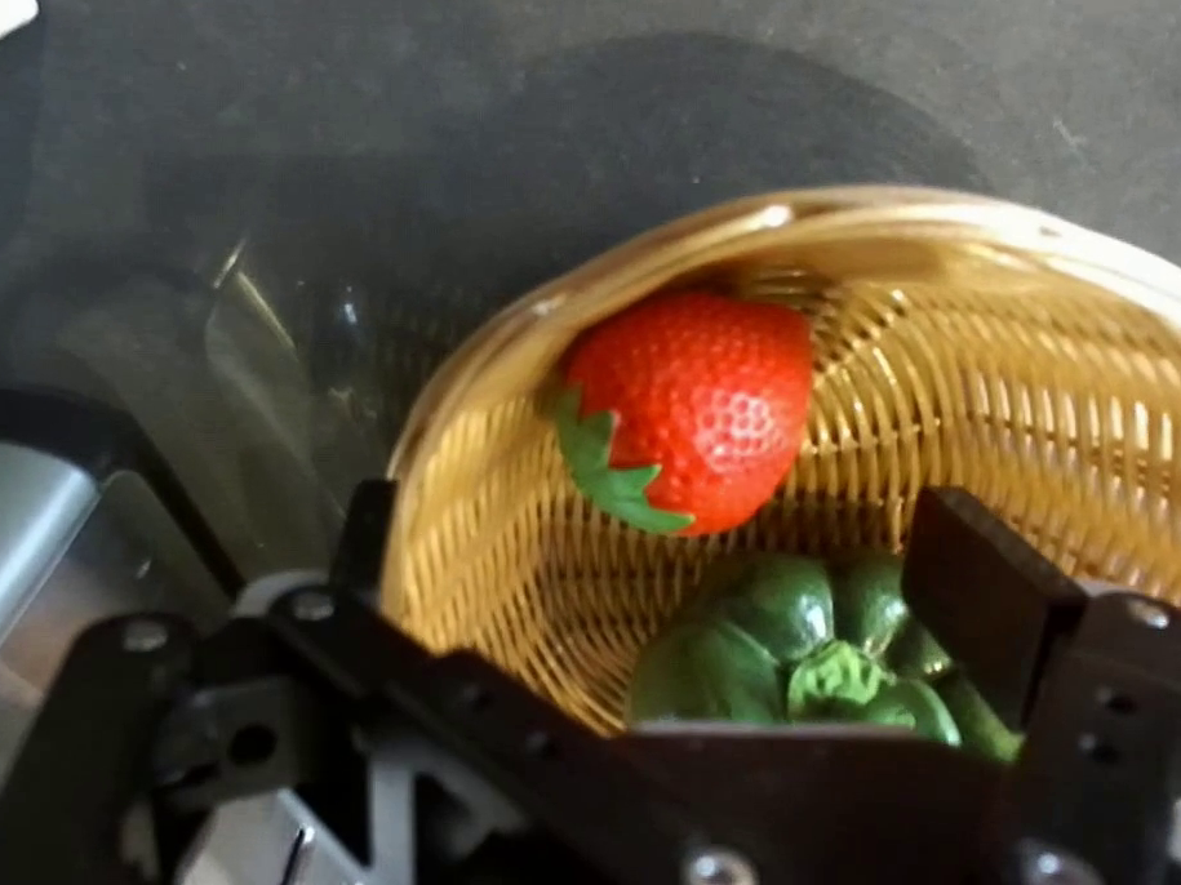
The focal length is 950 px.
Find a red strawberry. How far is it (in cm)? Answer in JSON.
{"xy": [710, 400], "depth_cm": 15.9}
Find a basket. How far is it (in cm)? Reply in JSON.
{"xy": [1026, 345], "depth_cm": 16.6}
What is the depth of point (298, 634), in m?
0.11
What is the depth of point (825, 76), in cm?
16.9
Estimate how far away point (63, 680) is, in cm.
10.0
